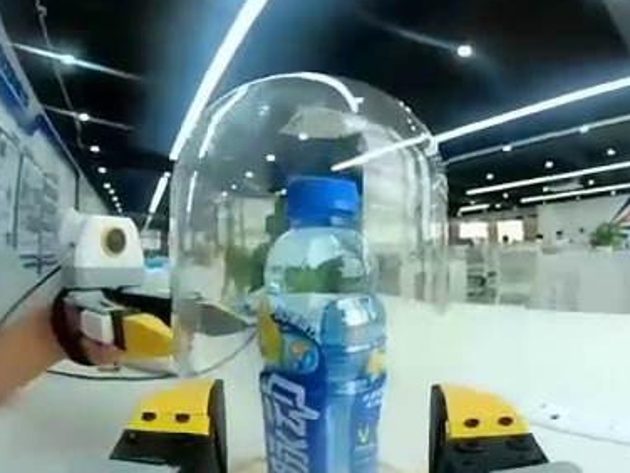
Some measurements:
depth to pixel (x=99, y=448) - 24.1 centimetres
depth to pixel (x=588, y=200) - 431.5 centimetres
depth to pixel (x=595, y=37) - 208.1 centimetres
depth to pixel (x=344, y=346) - 15.9 centimetres
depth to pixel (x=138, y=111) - 387.3 centimetres
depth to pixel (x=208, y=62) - 305.6 centimetres
